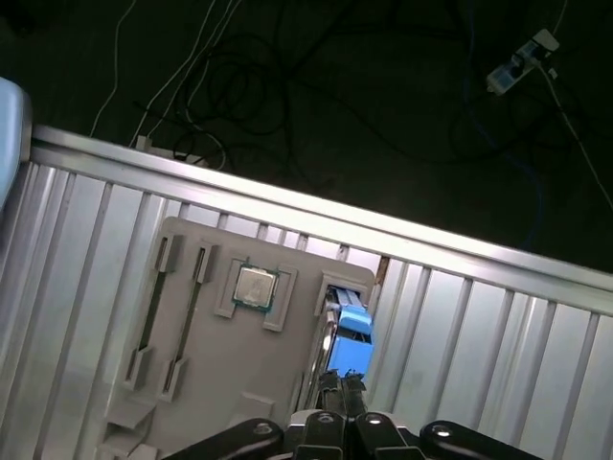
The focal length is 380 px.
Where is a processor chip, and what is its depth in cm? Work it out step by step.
Location: (256, 283)
Opposite edges: (236, 282), (273, 291)
Size in the image = sqrt((273 - 236)**2 + (291 - 282)**2) = 38 px
Real size ~ 3.4 cm
Distance = focal length * real size / size in the image = 380 * 3.4 / 38 = 34.0 cm
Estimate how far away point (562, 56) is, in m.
1.137
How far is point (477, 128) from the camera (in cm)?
115.7
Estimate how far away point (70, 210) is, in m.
0.372
